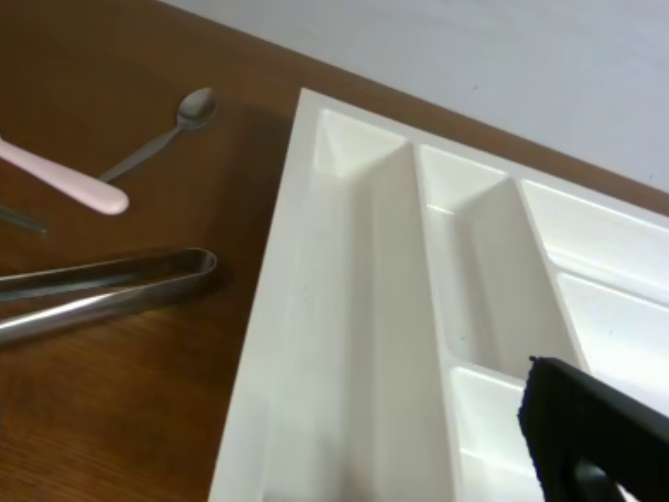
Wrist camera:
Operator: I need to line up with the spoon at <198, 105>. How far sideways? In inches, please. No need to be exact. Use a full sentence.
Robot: The left-right offset of the spoon at <198, 105> with respect to the end effector is 2 inches left.
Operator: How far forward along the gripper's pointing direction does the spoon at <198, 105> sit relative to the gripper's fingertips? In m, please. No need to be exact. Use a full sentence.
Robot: Along the gripper's pointing direction, the spoon at <198, 105> lies ahead of the fingertips by 0.38 metres.
